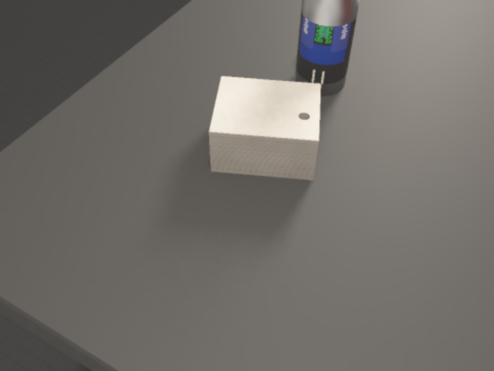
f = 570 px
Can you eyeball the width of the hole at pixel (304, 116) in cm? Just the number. 1.0
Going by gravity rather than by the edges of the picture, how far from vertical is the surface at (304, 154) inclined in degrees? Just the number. 0
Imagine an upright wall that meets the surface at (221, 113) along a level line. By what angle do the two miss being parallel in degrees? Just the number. 90
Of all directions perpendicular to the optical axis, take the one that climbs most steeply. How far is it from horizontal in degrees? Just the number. 42
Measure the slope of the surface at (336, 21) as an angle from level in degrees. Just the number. 90
